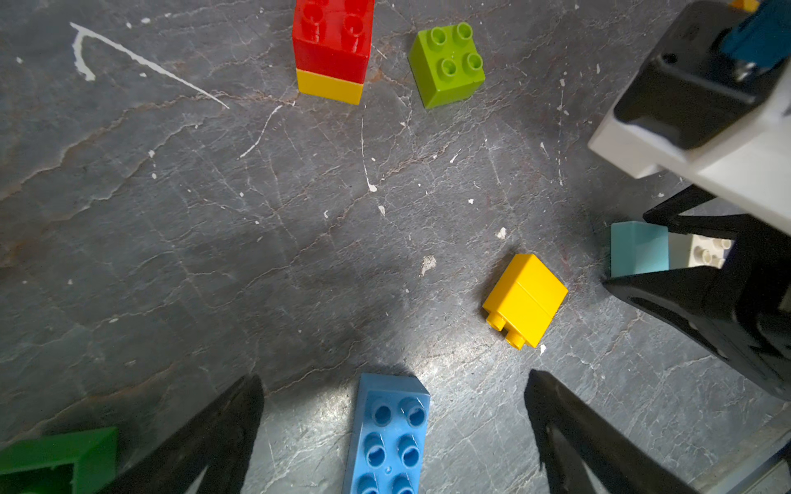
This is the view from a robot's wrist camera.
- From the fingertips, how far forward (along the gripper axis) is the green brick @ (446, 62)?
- 10.5 cm
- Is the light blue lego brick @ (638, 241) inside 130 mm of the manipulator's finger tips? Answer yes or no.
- no
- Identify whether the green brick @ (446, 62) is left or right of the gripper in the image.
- right
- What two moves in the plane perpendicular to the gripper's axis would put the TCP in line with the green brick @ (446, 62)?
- right 2.7 cm, up 9.9 cm
